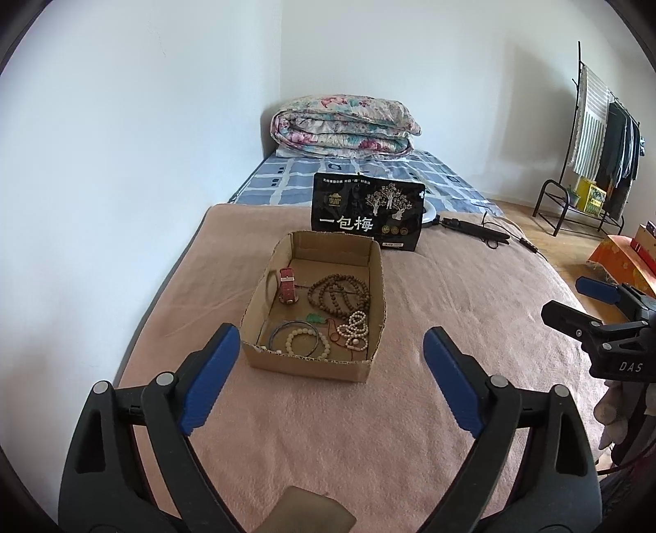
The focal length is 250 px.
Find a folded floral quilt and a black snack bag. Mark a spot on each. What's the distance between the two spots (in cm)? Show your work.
Folded floral quilt: at (345, 127), depth ≈ 111.2 cm
Black snack bag: at (367, 215), depth ≈ 52.1 cm
Offset in the image plane ≈ 54.5 cm
Depth offset = 111.2 − 52.1 = 59.1 cm
Straight-line distance = √(offset in the image plane² + depth offset²) = √(54.5² + 59.1²) = 80.4 cm
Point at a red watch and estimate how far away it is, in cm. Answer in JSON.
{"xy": [288, 285], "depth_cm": 36.9}
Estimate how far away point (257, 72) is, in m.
0.86
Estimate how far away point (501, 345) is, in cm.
33.5
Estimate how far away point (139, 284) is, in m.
0.35
